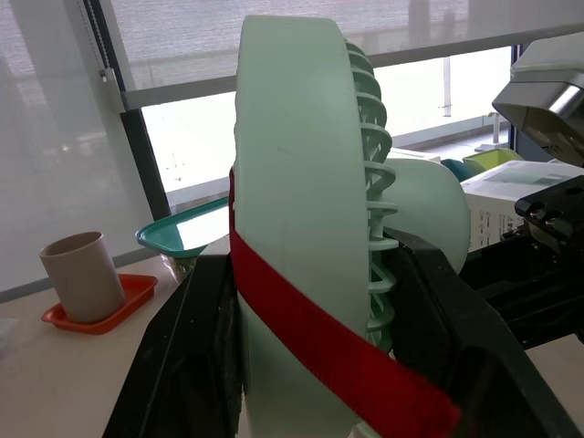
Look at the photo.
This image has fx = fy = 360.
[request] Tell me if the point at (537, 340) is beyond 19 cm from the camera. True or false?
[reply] false
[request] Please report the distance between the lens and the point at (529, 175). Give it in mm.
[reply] 424
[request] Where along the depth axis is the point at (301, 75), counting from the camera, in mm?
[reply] 77
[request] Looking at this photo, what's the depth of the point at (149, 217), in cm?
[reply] 69.3
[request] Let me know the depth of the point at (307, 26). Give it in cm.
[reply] 8.6
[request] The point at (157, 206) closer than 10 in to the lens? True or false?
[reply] false
